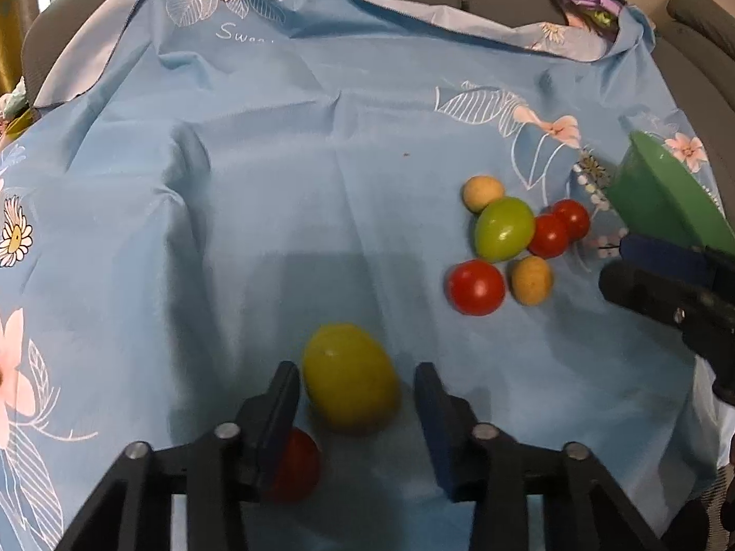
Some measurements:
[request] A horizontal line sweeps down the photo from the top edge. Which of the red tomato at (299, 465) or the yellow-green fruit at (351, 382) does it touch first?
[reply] the yellow-green fruit
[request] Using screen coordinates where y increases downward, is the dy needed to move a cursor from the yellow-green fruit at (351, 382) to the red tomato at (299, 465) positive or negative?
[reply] positive
